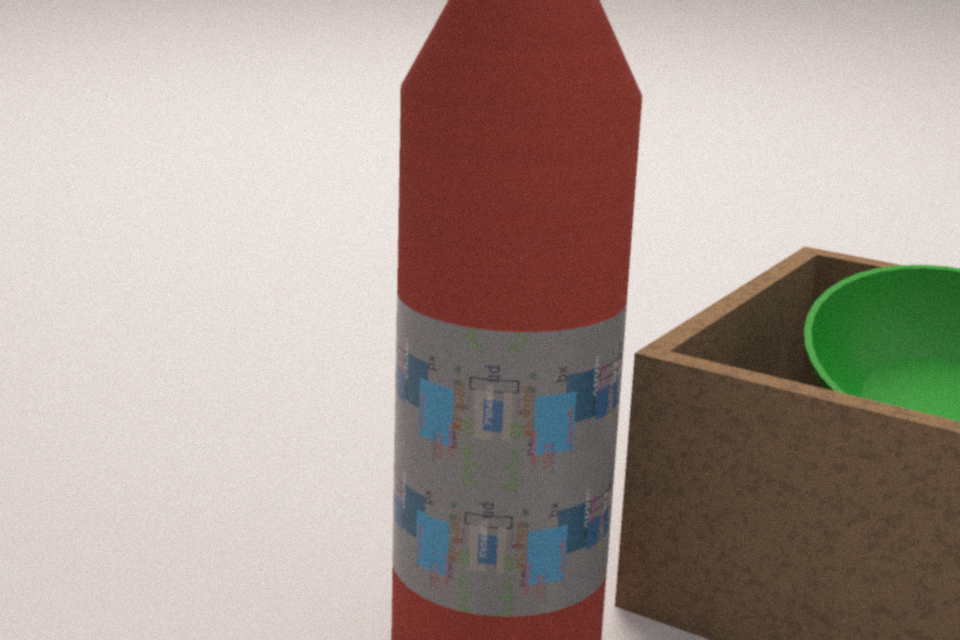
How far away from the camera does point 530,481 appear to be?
507 millimetres

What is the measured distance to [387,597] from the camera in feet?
2.00

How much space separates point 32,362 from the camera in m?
0.86

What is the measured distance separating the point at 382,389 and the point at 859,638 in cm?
36.6

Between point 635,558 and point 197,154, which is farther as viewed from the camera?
point 197,154

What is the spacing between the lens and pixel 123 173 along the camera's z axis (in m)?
1.32

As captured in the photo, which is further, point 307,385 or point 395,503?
point 307,385

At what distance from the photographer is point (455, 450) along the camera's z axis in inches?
19.95

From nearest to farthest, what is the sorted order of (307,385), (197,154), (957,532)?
(957,532) → (307,385) → (197,154)

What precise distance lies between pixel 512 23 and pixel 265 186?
2.800 ft

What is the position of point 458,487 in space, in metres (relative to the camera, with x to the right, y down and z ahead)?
(-0.008, 0.062, 0.511)

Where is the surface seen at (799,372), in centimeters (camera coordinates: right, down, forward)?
(17.0, 2.8, 73.4)

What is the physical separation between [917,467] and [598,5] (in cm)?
20.8

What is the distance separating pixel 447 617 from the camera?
531mm

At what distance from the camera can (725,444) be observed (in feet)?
1.83

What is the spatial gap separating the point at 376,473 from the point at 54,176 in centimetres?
70.2

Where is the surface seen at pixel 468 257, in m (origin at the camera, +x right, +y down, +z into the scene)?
(-0.004, -0.022, 0.481)

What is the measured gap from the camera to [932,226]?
124.2 cm

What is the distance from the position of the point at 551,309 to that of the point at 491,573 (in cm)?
10.6

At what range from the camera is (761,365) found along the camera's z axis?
2.225 ft

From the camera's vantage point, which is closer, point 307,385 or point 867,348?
point 867,348

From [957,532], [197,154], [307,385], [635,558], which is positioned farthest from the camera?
[197,154]

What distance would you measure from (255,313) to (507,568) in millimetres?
480
